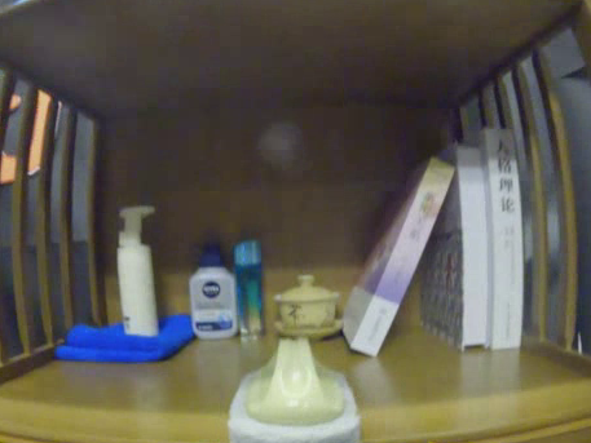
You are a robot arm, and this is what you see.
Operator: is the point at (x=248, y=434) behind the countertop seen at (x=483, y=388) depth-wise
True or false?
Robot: false
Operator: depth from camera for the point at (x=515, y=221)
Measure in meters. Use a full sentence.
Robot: The point at (x=515, y=221) sits 0.396 meters from the camera.
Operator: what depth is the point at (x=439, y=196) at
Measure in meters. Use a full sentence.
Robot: From where the picture was taken, the point at (x=439, y=196) is about 0.417 meters away.
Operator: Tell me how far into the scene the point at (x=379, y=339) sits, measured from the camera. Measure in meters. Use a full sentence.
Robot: The distance between the lens and the point at (x=379, y=339) is 0.397 meters.
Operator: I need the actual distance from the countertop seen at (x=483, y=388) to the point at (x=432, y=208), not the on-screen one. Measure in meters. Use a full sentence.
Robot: A straight line from the countertop seen at (x=483, y=388) to the point at (x=432, y=208) would be 0.216 meters long.
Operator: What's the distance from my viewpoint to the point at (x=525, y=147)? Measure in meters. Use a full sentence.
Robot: The point at (x=525, y=147) is at a depth of 0.385 meters.
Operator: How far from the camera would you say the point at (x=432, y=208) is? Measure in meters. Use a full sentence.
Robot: From the viewpoint of this photo, the point at (x=432, y=208) is 0.415 meters away.
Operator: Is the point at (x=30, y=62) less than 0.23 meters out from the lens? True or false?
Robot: false
